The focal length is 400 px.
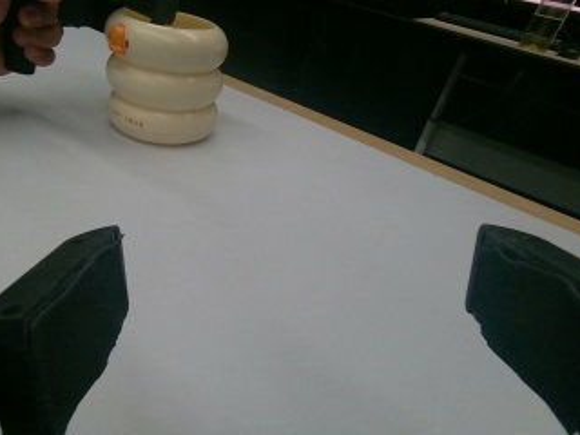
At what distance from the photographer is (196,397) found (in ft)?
0.550

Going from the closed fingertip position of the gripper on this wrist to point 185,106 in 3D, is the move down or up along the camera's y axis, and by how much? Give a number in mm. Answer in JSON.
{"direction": "up", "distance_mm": 102}

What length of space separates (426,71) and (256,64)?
0.672 m

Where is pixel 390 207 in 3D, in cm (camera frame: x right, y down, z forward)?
(8.7, -0.9, 35.3)

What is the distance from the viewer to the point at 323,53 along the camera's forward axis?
1571mm

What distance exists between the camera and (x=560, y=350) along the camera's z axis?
0.237 ft

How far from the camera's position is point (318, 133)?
46.2 cm

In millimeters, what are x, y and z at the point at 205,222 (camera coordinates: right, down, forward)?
(-59, 3, 272)

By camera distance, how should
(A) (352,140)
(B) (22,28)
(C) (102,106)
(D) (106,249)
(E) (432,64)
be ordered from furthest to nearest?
(E) (432,64) → (A) (352,140) → (C) (102,106) → (B) (22,28) → (D) (106,249)

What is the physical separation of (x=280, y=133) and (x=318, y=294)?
0.243 metres

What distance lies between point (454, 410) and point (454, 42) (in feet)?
3.556

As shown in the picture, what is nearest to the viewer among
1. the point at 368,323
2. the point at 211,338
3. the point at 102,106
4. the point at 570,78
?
the point at 211,338

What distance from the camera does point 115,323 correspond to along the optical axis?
0.082m

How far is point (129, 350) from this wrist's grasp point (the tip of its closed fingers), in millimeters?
113

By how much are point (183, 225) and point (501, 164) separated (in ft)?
5.413

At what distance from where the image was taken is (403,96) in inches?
64.10

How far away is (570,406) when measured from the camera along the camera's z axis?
71 mm

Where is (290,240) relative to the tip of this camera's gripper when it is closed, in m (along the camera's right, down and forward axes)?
(0.000, 0.009, 0.166)

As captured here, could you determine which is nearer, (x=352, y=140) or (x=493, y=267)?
(x=493, y=267)

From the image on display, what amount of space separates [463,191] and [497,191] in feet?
0.324

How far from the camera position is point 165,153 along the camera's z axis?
340mm

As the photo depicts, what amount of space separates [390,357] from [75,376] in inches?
6.98

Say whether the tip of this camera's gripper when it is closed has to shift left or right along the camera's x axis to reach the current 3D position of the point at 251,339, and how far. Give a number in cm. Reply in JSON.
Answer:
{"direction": "left", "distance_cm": 2.0}

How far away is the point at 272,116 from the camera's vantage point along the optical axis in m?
0.476

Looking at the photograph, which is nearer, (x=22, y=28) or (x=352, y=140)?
(x=22, y=28)

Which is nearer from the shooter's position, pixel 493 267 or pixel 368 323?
pixel 493 267

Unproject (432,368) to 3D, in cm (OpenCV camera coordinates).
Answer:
(7.4, 8.0, 21.3)
